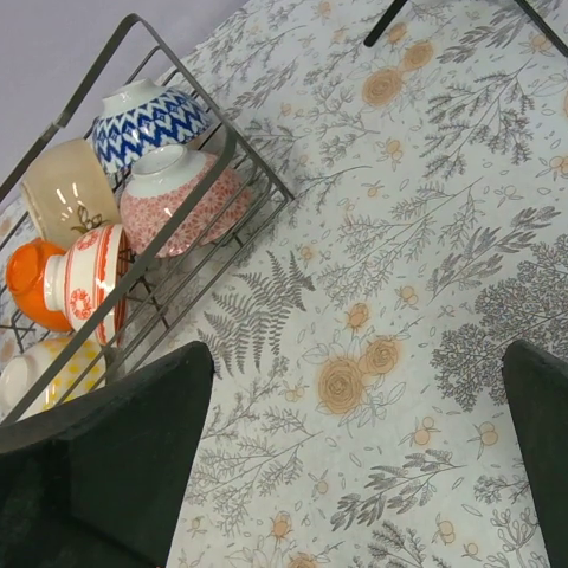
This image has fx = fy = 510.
- the dish rack at pixel (147,330) lateral offset: left by 0.21 m
- distance from fingertips to the blue-white zigzag bowl at pixel (154,117): 0.39 m
